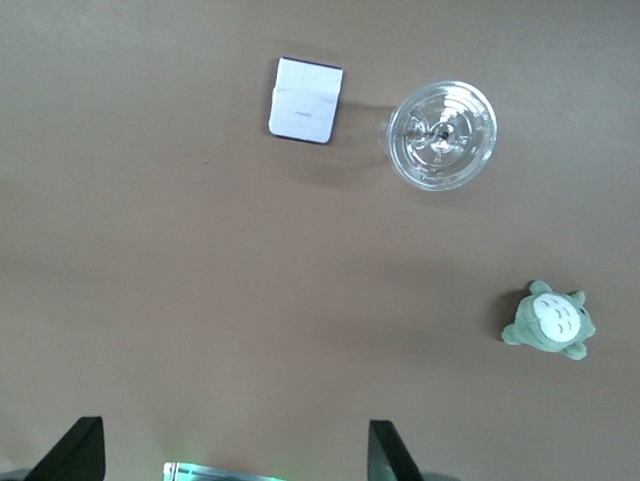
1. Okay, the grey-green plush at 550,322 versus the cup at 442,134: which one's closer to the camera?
The cup.
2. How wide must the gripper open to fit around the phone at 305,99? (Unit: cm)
Around 7.6 centimetres.
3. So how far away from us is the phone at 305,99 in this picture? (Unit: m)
Around 0.526 metres.
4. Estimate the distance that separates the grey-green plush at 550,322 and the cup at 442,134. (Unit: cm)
Around 30.1 centimetres.
